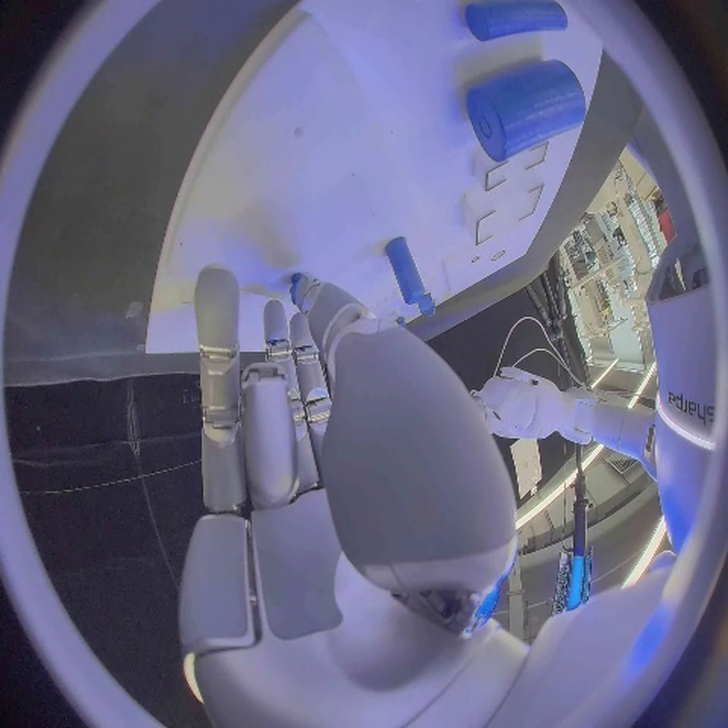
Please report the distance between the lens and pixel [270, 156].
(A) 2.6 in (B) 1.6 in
A
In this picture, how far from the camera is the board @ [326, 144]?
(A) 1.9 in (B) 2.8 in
B
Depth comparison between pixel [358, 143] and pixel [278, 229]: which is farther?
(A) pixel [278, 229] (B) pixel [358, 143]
A
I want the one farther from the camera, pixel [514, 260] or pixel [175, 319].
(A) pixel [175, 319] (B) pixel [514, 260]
B
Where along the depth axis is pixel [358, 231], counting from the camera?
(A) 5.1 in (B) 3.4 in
A
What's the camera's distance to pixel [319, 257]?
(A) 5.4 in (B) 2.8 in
A
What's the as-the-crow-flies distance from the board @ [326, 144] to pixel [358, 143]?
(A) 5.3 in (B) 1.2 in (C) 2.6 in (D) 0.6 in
D
